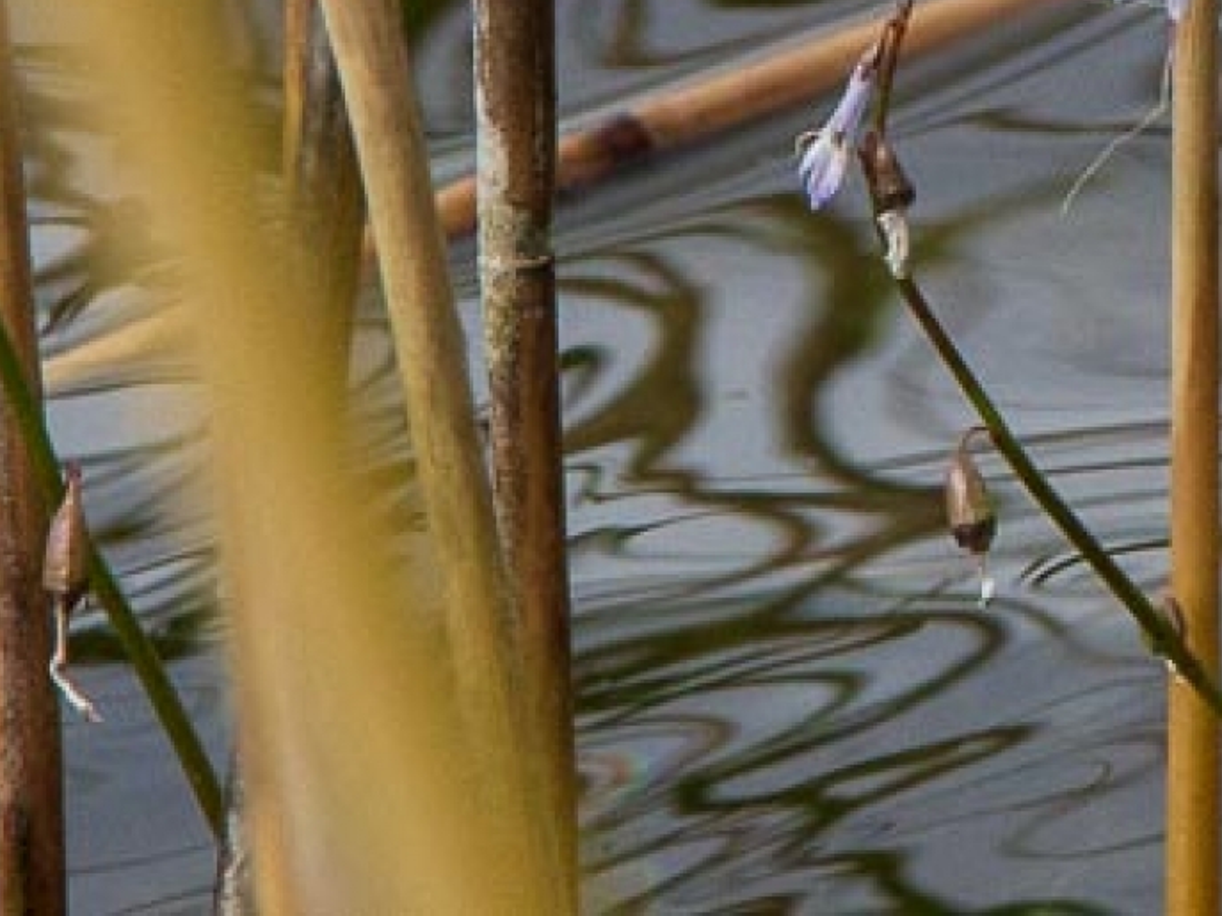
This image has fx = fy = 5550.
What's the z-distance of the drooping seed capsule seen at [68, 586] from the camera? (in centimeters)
That's 40.8 centimeters.
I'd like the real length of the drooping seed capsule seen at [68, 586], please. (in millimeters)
About 18 millimeters.
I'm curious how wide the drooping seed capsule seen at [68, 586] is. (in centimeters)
About 0.4 centimeters, judging by the image.
